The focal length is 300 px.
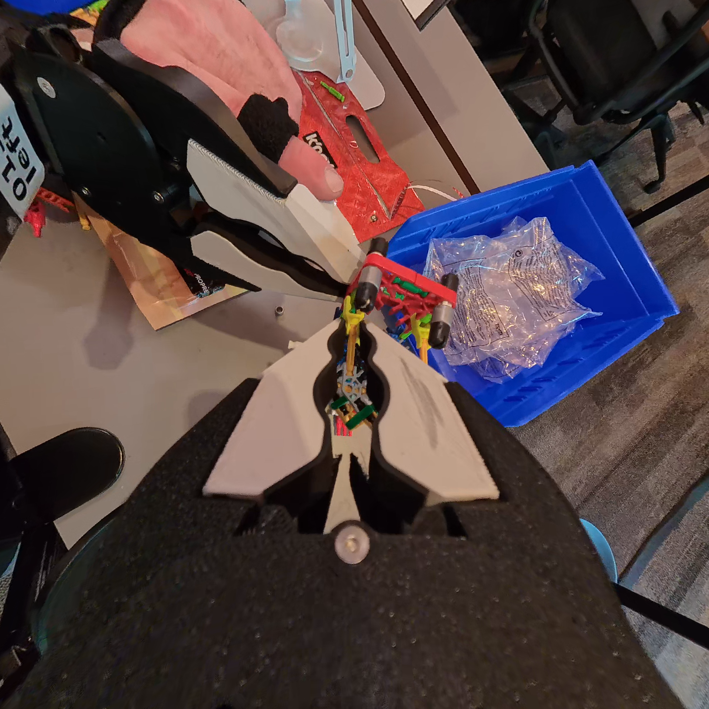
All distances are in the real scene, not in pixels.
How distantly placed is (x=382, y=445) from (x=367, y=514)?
10.64 inches

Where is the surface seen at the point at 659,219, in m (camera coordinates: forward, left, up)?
(1.769, -1.813, 0.803)

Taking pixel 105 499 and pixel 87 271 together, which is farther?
pixel 87 271

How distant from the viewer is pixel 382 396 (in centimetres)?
10.0

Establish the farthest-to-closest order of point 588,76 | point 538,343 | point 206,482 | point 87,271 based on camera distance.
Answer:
1. point 588,76
2. point 538,343
3. point 87,271
4. point 206,482

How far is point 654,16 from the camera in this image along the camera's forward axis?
829 millimetres

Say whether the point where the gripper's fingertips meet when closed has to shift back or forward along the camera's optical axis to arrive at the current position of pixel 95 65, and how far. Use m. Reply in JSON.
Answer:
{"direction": "back", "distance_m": 0.050}

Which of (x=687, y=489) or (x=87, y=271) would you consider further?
(x=687, y=489)

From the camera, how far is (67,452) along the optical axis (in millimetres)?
250

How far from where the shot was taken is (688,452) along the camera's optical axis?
144.2 centimetres

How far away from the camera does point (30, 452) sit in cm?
24.3

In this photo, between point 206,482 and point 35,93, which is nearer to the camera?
point 206,482

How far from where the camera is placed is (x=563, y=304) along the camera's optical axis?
0.35 meters

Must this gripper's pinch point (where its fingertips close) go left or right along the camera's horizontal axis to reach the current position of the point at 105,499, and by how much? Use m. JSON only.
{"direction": "left", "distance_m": 0.214}

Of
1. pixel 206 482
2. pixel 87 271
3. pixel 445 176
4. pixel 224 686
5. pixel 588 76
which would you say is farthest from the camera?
pixel 588 76

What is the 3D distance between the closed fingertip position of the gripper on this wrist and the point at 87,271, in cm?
29.6

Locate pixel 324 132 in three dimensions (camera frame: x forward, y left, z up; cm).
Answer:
(38.2, 3.9, 28.6)

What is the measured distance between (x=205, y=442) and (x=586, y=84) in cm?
154.0

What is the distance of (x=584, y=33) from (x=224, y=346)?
4.938 ft

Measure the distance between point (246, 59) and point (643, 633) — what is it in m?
2.00

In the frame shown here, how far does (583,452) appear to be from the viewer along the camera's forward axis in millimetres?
1288

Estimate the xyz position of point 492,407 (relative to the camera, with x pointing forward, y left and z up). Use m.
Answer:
(0.314, -0.145, -0.056)

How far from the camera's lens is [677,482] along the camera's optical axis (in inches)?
54.51

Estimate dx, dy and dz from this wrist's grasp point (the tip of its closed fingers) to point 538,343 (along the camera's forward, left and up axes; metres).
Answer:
(0.191, -0.212, -0.002)

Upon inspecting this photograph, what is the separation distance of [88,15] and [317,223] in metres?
0.47

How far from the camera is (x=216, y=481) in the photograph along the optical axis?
6.5 centimetres

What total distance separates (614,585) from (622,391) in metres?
0.86
